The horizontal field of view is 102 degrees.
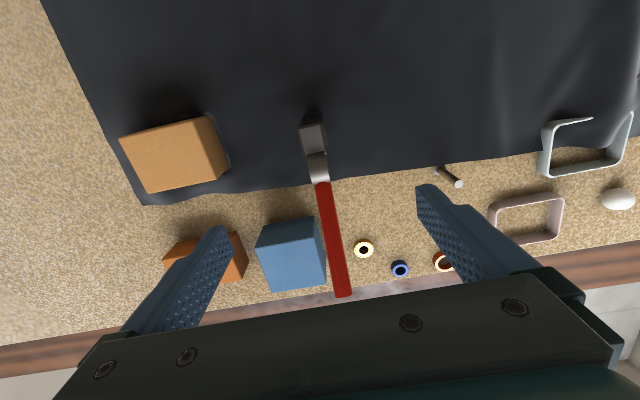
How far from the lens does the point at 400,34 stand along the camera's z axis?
0.29m

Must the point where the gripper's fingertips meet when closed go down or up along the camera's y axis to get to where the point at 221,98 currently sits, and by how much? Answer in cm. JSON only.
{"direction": "up", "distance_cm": 13.1}

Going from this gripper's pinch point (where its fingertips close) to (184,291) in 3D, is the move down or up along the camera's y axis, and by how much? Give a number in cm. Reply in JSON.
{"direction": "down", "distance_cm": 2.6}

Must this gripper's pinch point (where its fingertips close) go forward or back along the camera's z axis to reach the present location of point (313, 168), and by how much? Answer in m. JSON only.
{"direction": "forward", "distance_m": 0.073}

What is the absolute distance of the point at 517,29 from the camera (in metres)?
0.28

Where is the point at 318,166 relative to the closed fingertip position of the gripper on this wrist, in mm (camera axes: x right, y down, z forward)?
(-1, -41, 72)

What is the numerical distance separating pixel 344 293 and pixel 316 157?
0.390ft

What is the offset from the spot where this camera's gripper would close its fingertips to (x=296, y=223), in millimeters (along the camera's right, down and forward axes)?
(-33, 21, 216)

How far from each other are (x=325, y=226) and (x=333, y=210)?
0.62 inches

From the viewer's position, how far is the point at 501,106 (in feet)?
1.03

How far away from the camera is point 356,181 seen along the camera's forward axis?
359 millimetres

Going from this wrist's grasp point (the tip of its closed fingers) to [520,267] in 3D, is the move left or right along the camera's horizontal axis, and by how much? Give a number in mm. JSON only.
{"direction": "right", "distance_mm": 59}

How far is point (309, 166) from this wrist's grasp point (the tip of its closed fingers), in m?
0.08

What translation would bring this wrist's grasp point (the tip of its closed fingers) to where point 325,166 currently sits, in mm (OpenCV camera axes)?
(5, -41, 72)

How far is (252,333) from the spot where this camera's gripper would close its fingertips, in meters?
0.09

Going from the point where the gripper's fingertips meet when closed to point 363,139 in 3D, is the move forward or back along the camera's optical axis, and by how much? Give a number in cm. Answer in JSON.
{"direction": "forward", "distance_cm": 17.8}

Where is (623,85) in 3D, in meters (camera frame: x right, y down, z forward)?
(0.333, -0.126, 0.286)

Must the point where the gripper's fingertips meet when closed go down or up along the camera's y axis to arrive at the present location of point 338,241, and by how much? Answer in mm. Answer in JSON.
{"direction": "down", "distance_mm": 24}

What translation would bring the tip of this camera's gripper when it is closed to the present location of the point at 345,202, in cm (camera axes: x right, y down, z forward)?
(3.7, -0.8, 22.1)
